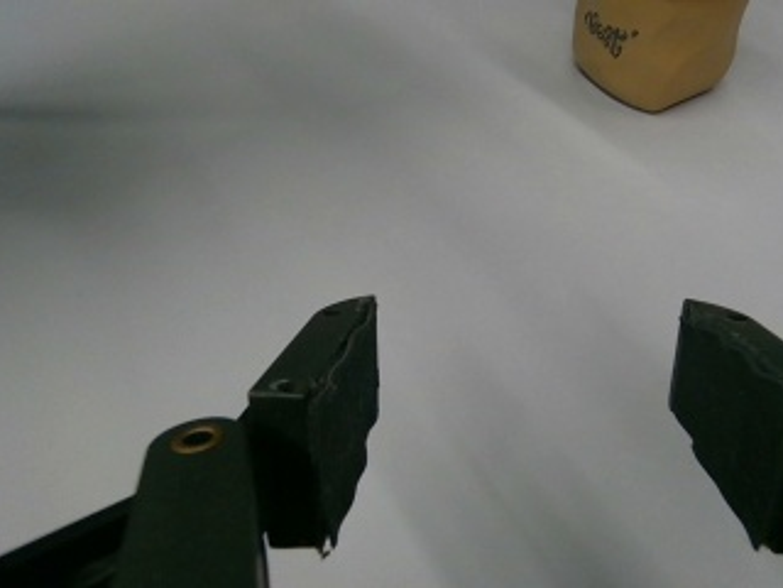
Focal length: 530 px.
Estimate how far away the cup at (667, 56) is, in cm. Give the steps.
Real size ≈ 7.9 cm
Edges: (573, 56), (732, 56)
Size in the image = 732 - 573 = 159 px
Depth = focal length * real size / size in the image = 530 * 7.9 / 159 = 26.3 cm
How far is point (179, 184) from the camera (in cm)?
26.3
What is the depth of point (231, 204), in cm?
25.2
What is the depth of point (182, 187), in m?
0.262
